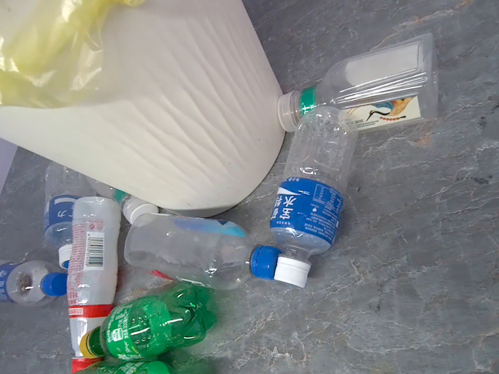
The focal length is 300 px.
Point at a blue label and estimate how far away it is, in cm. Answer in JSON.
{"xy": [307, 210], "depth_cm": 26.7}
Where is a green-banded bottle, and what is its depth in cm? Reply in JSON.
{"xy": [153, 325], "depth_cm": 29.9}
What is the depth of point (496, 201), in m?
0.266
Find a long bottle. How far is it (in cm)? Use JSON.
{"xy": [382, 85], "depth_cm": 27.7}
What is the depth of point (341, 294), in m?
0.295
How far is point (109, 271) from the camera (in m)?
0.392
